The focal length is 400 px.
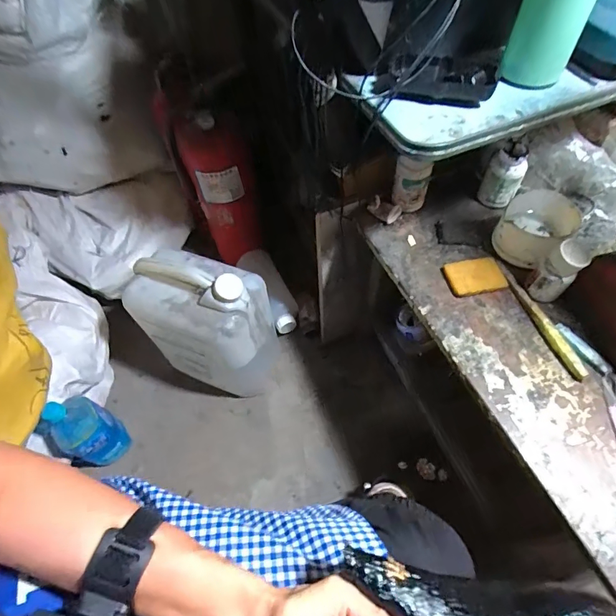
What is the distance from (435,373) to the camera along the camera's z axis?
2.854 feet

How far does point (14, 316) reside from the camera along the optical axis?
57.2cm

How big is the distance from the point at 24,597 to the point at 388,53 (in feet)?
1.889

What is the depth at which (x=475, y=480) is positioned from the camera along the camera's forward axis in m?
0.662

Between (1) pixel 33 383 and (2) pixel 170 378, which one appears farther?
(2) pixel 170 378

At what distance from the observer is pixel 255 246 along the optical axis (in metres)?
0.959

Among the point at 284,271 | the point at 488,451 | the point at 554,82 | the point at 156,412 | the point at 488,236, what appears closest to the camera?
the point at 554,82

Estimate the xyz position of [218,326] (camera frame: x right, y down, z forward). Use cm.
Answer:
(-14.5, 3.0, 64.2)

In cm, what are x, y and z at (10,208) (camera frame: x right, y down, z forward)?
(-68.7, -22.8, 91.1)

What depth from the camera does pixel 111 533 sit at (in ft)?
0.908

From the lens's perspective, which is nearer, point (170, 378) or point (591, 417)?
point (591, 417)

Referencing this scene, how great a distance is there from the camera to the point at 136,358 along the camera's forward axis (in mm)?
974

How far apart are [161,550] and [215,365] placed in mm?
461

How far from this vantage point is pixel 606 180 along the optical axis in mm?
530

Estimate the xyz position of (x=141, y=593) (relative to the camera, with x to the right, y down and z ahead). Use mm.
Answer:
(-113, 194, 270)

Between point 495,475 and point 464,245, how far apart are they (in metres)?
0.378

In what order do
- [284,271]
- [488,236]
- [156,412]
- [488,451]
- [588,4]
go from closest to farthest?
[588,4] < [488,236] < [488,451] < [156,412] < [284,271]

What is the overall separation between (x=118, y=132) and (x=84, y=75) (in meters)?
0.130

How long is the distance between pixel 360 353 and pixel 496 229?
16.71 inches

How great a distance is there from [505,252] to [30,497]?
1.854 ft

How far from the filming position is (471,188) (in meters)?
0.604

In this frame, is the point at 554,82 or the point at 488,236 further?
the point at 488,236

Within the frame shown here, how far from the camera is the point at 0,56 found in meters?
0.781
